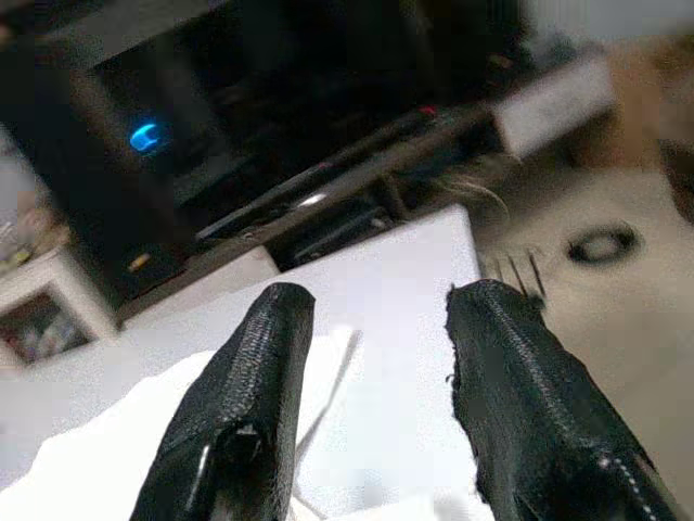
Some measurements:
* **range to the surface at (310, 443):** 33.3 centimeters.
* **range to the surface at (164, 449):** 6.0 centimeters.
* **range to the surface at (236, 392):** 6.3 centimeters.
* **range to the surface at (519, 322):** 7.6 centimeters.
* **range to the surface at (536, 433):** 6.1 centimeters.
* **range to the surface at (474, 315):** 8.6 centimeters.
